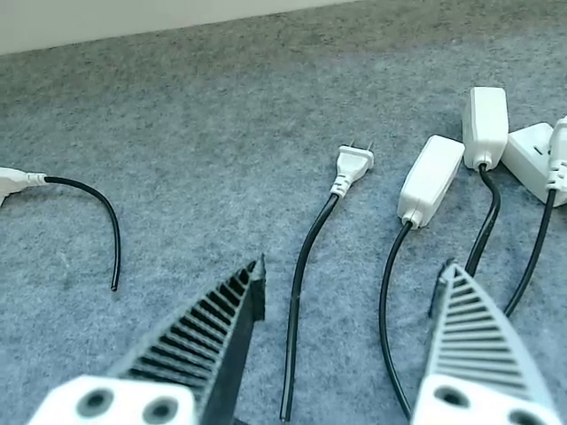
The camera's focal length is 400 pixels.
Input: If a divider were set up midway between the white plug located at (430,177) and the white socket block located at (526,152), which compartment would the white socket block located at (526,152) end up in, from the camera's view: right or left?
Output: Right
Input: A person stands across from the camera looking straight at it. To that person, is the white plug located at (430,177) on the left or right side of the white socket block located at (526,152)?
Output: Right
